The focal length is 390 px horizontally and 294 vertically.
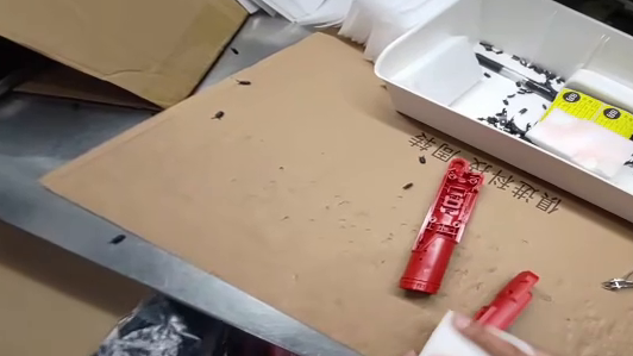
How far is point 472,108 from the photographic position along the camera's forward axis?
386 millimetres

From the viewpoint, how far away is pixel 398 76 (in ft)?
1.14

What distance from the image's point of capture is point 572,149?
12.24 inches

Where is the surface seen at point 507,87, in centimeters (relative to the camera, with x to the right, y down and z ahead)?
(19.8, -13.6, 39.3)

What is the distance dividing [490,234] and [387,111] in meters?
0.20

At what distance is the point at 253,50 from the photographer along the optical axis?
1.892 feet

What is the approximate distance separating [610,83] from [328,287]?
0.38m

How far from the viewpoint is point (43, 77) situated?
0.49m

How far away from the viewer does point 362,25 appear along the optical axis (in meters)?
0.41

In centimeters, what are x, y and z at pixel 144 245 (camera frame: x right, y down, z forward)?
(-12.0, 7.1, 38.6)

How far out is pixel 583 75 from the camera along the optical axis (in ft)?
1.14

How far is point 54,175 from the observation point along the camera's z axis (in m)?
0.43

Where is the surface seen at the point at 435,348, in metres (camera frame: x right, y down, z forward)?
(0.070, 0.144, 0.236)

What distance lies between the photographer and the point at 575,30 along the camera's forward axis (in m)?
0.33
